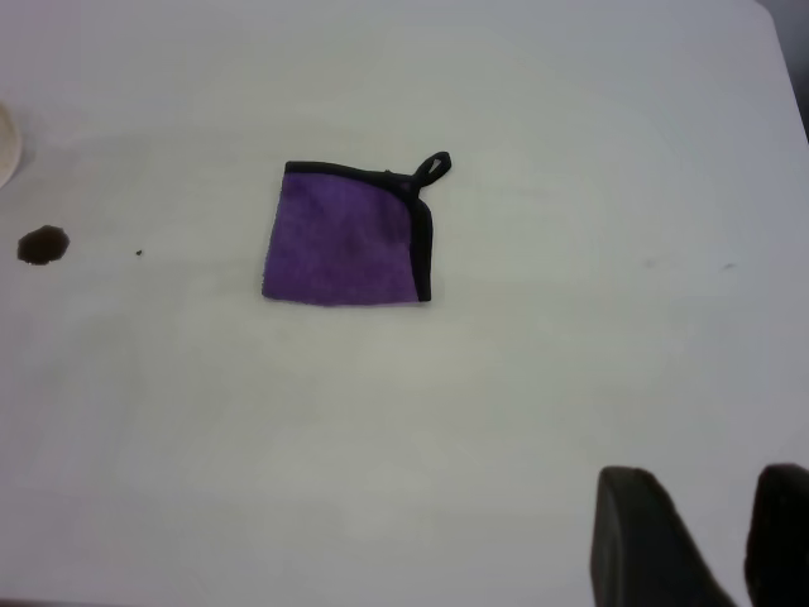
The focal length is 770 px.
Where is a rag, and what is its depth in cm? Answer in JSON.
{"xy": [344, 237], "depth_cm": 55.3}
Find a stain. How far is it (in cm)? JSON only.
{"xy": [42, 244], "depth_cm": 56.2}
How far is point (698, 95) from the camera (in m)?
0.653
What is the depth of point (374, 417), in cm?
49.6
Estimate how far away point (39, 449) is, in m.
0.481
